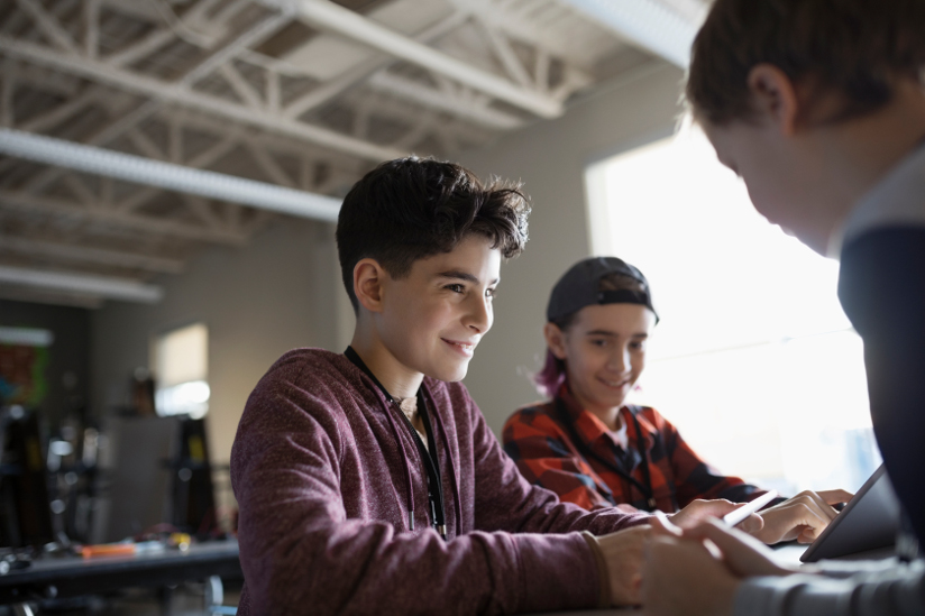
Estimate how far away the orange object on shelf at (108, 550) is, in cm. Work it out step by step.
Edges: (80, 552), (136, 548)
Physical size ≈ 18.3 cm
Apparent size = √((136 − 80)² + (552 − 548)²) = 56 px
Focal length ≈ 760 px
Distance from the camera = focal length × physical size ÷ apparent size = 760 × 18.3 ÷ 56 = 248.4 cm
